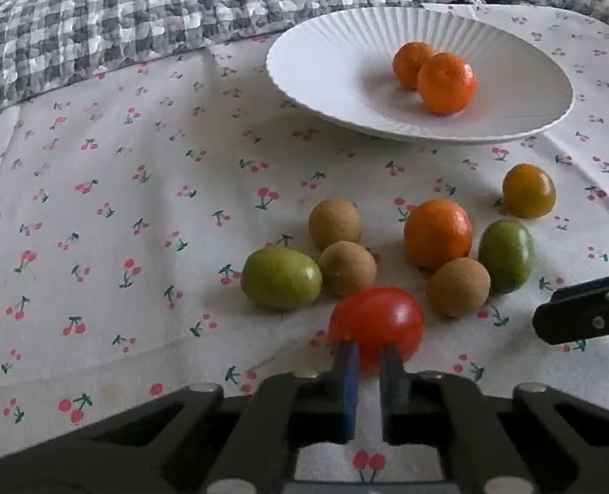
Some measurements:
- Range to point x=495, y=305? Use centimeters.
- 20.1 centimeters
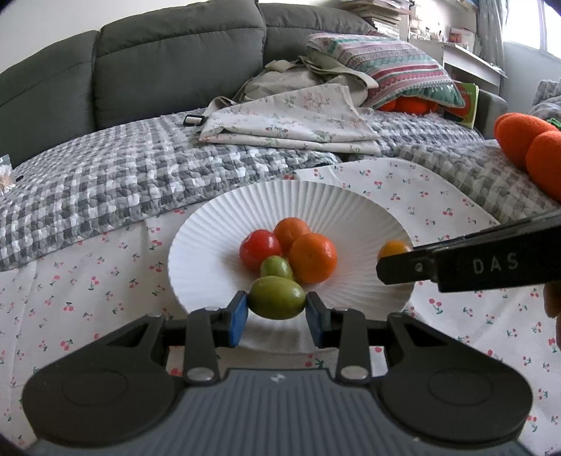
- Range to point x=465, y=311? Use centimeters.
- 18.5 centimeters
